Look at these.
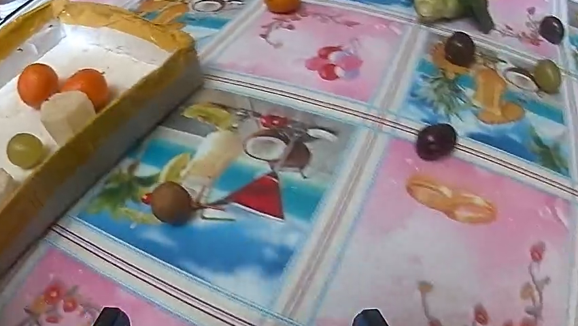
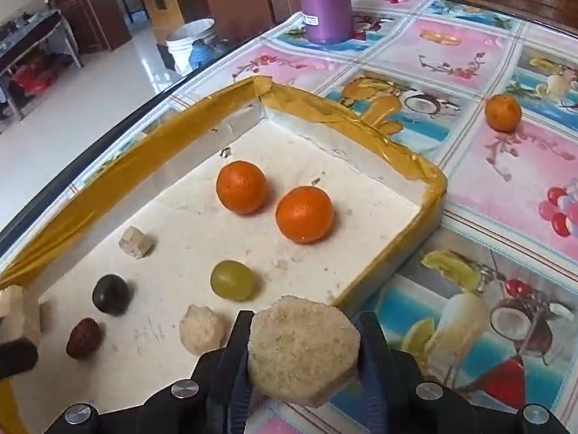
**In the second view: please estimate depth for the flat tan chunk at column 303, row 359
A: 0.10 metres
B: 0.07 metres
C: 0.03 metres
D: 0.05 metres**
A

